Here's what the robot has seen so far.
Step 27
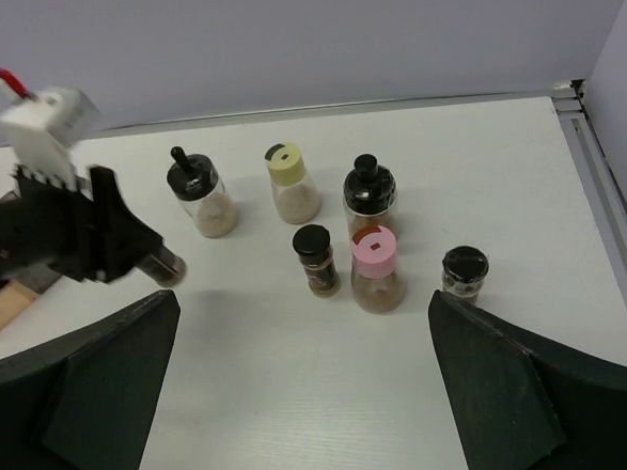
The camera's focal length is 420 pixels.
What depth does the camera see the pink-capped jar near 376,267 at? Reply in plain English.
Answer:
Maybe 422 millimeters.
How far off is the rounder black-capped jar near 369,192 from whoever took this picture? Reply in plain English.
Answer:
I'd say 462 millimeters.
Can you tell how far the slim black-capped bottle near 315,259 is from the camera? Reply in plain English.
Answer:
Around 445 millimeters.
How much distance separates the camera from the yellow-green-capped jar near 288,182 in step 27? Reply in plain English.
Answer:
Looks like 525 millimeters.
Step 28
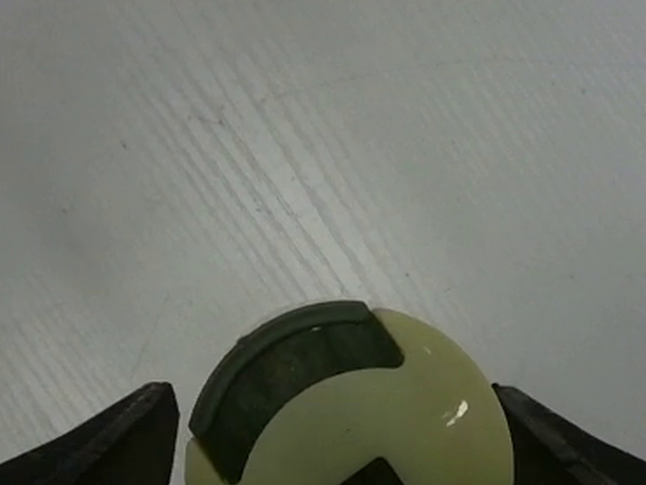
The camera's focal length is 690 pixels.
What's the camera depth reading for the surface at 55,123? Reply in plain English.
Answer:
209 millimeters, roughly.
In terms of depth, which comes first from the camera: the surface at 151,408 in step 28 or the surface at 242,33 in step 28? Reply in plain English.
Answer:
Going with the surface at 151,408 in step 28.
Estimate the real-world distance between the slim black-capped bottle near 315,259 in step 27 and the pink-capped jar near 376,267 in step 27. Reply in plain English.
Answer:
That's roughly 65 millimeters.
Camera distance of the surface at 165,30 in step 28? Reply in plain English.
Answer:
I'd say 215 millimeters.
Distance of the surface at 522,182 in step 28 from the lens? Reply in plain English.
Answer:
Roughly 210 millimeters.
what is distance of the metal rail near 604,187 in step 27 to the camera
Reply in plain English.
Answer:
It's roughly 556 millimeters from the lens.
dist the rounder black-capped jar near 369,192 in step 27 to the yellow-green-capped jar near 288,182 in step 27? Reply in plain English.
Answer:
I'd say 113 millimeters.
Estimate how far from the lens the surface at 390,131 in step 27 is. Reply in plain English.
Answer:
Roughly 659 millimeters.
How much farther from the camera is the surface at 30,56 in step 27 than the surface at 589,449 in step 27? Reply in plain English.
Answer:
Depth difference is 620 millimeters.
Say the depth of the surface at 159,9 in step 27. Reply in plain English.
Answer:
It's roughly 604 millimeters from the lens.
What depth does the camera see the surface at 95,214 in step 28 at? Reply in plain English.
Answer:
About 205 millimeters from the camera.
